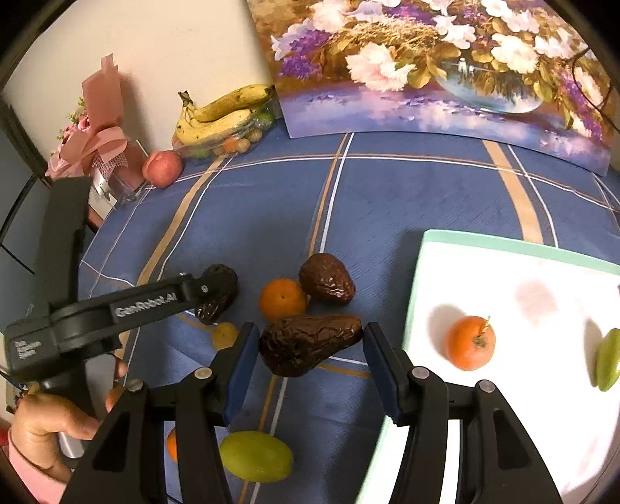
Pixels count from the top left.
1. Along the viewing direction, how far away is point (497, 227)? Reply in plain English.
Point (497, 227) is at a depth of 6.4 in.
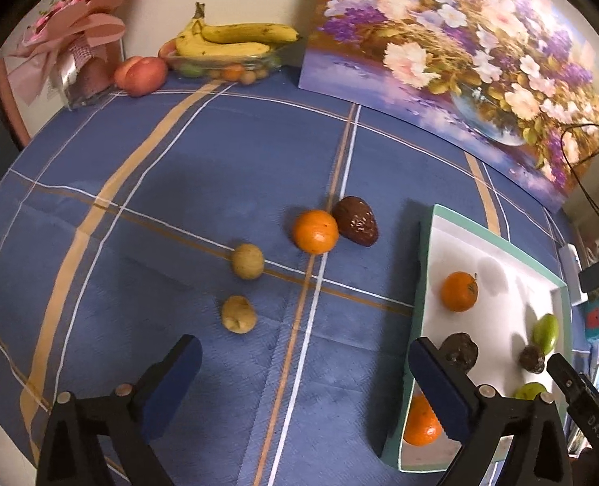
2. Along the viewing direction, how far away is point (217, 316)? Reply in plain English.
Point (217, 316) is at a depth of 6.6 in.
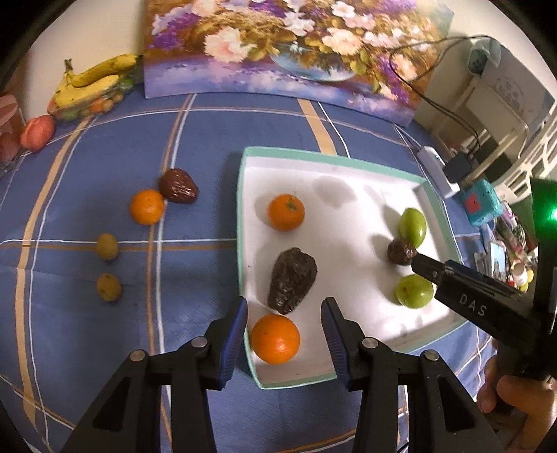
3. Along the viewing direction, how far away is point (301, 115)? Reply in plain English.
Point (301, 115) is at a depth of 12.1 in.
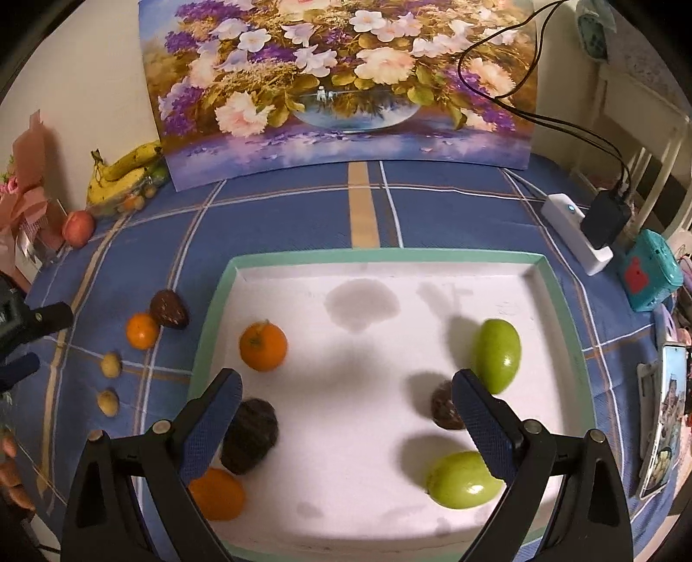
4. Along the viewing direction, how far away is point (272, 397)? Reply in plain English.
Point (272, 397) is at a depth of 7.0 in.
